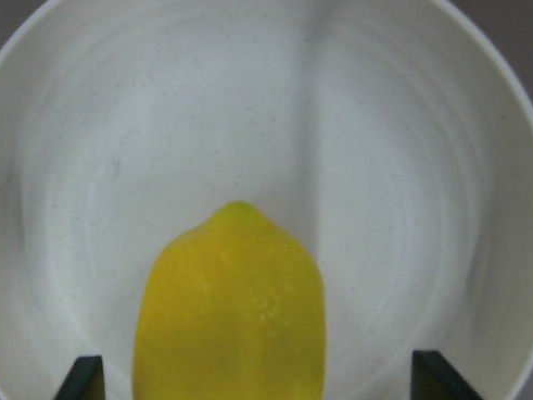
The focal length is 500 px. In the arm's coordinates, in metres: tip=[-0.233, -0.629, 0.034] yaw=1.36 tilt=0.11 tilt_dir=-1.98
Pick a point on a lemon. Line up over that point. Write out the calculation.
Lemon: pixel (232, 323)
Spot straight below the gripper: (254, 364)
Error right in the picture ~ -0.005 m
Error up in the picture ~ 0.023 m
Picture right, in the arm's axes = (cos(yaw), sin(yaw)) = (cos(1.36), sin(1.36)) = (0.209, 0.978)
Picture up, in the arm's axes = (-sin(yaw), cos(yaw)) = (-0.978, 0.209)
Move = error right * picture right + error up * picture up = -0.005 * (0.209, 0.978) + 0.023 * (-0.978, 0.209) = (-0.024, 0.000) m
Goal = tip + move = (-0.233, -0.629) + (-0.024, 0.000) = (-0.257, -0.629) m
Length of the move = sqrt((-0.024)**2 + 0.000**2) = 0.024 m
Already lined up (within 0.02 m)? 0.024 >= 0.02, so no
